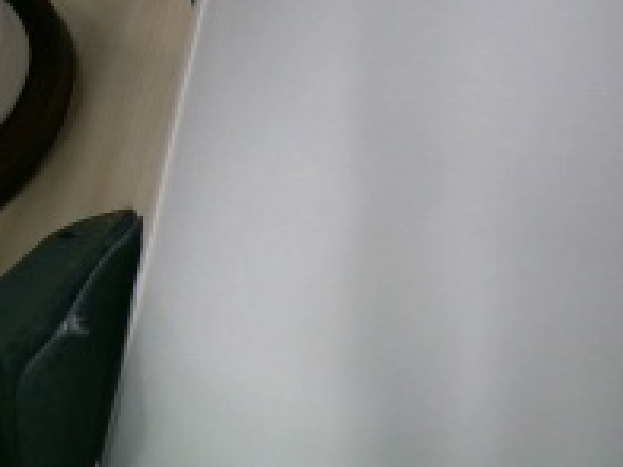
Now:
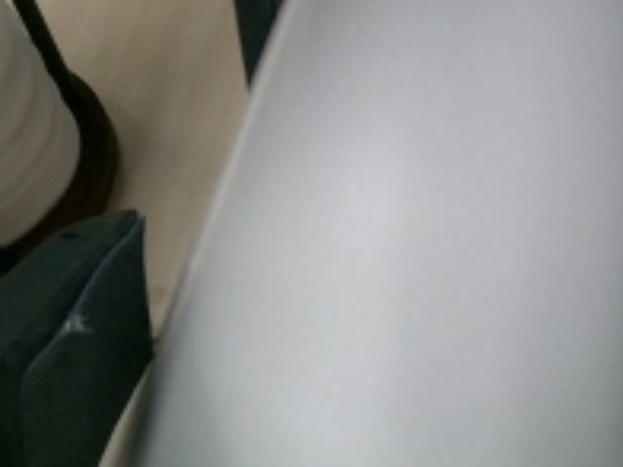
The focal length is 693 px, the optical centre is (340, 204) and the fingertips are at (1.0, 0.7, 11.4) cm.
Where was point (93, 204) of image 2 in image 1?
[51, 115]
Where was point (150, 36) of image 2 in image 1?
out of view
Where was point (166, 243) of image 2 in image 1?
[132, 154]
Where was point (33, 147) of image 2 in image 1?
out of view
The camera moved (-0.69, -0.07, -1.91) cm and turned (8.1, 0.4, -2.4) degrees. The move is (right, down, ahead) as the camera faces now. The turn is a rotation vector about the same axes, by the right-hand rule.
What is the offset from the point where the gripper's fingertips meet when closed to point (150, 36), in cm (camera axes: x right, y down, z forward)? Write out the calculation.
Match in image 1: out of view, so can't triangulate
Estimated depth ≈ 27.8 cm
Right of the camera = (x - centre x) * depth / focal length = (150 - 340) * 27.8 / 693 = -7.6 cm
Down from the camera = (y - centre y) * depth / focal length = (36 - 204) * 27.8 / 693 = -6.7 cm
Offset = (right, down, depth) - fingertips = (-7.6, -6.7, 27.8) - (1.0, 0.7, 11.4) = (-8.6, -7.4, 16.4) cm
Would the fingertips close on that exact spot? no
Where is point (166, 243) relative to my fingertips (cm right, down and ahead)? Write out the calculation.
Match in image 1: (132, 154)
Lens distortion: small
Without the rotation = (132, 154) rotated by (-8.1, -0.4, 2.4) degrees = (127, 243)
Shift in x = 127 - 166 = -39 px
Pixels from centre = 127 - 340 = -213 px
Depth = (focal length * move right - pixels from centre * move ahead) / shift = (693 * (-0.69) - (-213) * (-1.91)) / (-39) = (-478.17 - 406.83) / (-39) = -885 / (-39) = 22.7 cm
Right of the camera = (x - centre x) * depth / focal length = (166 - 340) * 22.7 / 693 = -5.7 cm
Down from the camera = (y - centre y) * depth / focal length = (243 - 204) * 22.7 / 693 = 1.3 cm
Offset = (right, down, depth) - fingertips = (-5.7, 1.3, 22.7) - (1.0, 0.7, 11.4) = (-6.7, 0.6, 11.3) cm
Would the fingertips close on that exact spot? no
